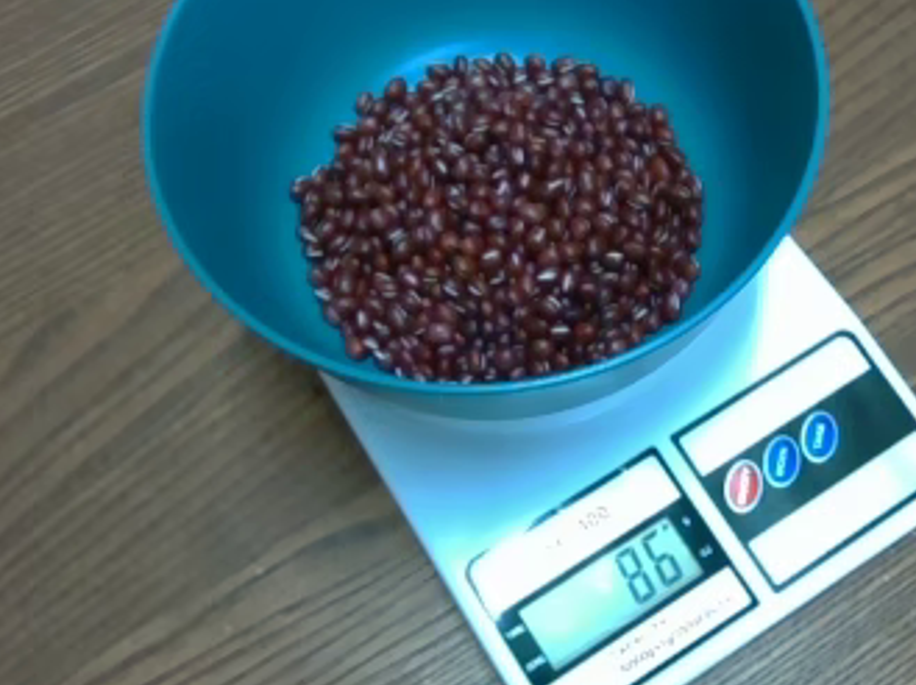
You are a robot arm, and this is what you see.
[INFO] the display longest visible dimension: 2.1 in
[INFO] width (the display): 0.8 in
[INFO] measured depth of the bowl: 10.4 in
